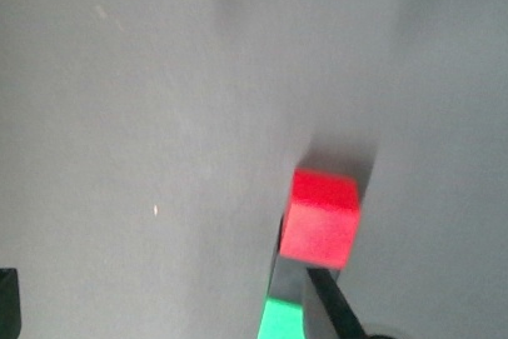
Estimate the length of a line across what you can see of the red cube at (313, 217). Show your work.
Actual size ≈ 3.6 cm
Opposite edges: (286, 211), (357, 227)
Apparent size = √((357 - 286)² + (227 - 211)²) = 73 px
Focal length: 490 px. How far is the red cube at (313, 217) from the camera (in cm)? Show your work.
Depth = focal length · actual size / apparent size = 490 · 3.6 / 73 = 24.2 cm
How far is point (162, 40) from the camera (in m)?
0.271
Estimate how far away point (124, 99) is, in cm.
28.9
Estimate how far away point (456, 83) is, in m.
0.245
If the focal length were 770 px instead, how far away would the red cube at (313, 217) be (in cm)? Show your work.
Depth = focal length · actual size / apparent size = 770 · 3.6 / 73 = 38.0 cm
